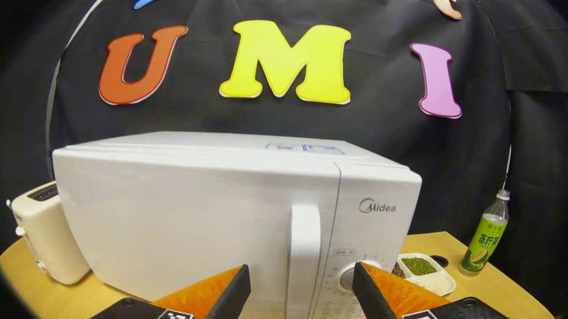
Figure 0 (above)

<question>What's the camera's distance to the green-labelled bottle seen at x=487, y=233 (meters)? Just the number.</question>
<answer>0.247</answer>
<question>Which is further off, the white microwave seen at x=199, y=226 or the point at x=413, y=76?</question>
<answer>point at x=413, y=76</answer>
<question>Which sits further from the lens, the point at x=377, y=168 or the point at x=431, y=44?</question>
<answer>point at x=431, y=44</answer>
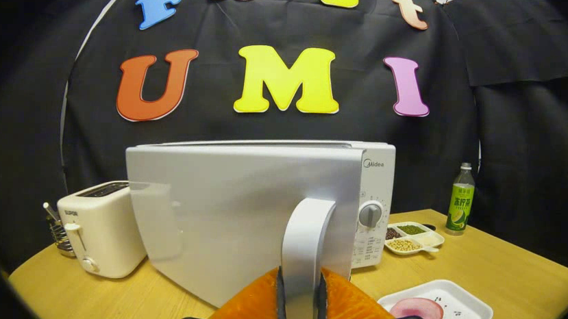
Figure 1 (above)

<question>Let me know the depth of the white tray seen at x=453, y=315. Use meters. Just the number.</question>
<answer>0.148</answer>
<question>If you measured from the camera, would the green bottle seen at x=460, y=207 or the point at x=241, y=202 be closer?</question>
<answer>point at x=241, y=202</answer>
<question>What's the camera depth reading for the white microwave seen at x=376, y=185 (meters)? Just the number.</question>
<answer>0.297</answer>
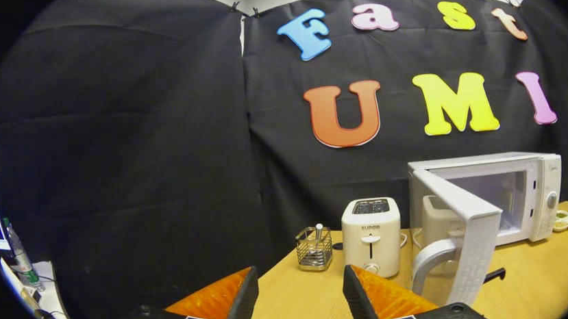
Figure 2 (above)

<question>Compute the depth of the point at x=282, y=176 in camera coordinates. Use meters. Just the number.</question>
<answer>0.932</answer>
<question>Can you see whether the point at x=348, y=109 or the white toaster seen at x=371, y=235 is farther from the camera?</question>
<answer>point at x=348, y=109</answer>
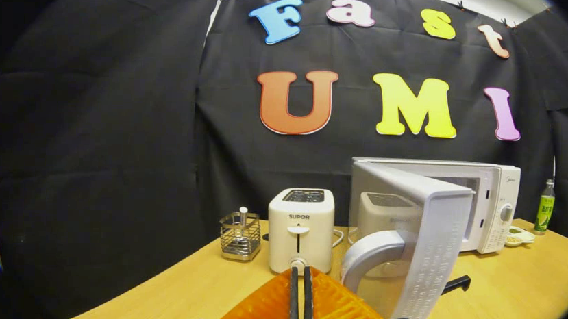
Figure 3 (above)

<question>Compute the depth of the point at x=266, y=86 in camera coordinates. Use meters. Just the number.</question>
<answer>0.840</answer>
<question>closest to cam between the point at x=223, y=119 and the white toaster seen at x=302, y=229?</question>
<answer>white toaster seen at x=302, y=229</answer>
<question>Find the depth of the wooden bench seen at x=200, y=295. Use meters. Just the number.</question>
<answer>0.274</answer>
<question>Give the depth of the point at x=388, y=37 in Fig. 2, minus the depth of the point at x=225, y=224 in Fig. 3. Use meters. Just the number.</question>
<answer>0.312</answer>
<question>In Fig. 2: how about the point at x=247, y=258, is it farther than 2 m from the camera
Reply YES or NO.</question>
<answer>NO</answer>
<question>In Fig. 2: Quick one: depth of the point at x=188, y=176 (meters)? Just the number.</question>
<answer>0.737</answer>
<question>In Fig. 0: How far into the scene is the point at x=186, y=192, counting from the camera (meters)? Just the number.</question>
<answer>0.160</answer>
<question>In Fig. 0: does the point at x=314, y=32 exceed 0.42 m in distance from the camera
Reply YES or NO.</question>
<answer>YES</answer>
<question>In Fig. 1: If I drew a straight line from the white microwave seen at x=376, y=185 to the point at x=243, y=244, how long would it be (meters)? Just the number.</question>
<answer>0.219</answer>
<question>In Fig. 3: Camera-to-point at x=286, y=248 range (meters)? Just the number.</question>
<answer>0.355</answer>
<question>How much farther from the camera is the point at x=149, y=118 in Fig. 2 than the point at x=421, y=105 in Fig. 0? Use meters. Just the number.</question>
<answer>0.127</answer>
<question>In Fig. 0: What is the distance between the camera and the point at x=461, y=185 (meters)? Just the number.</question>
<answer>0.566</answer>
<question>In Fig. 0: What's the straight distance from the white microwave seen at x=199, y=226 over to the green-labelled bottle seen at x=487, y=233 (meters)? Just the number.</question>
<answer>0.458</answer>
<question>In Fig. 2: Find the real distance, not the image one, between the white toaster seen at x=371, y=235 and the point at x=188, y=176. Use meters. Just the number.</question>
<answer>0.639</answer>
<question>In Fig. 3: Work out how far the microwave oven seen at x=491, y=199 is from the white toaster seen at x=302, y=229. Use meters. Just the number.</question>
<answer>0.423</answer>
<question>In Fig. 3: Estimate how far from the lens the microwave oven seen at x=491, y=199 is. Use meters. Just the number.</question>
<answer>0.307</answer>
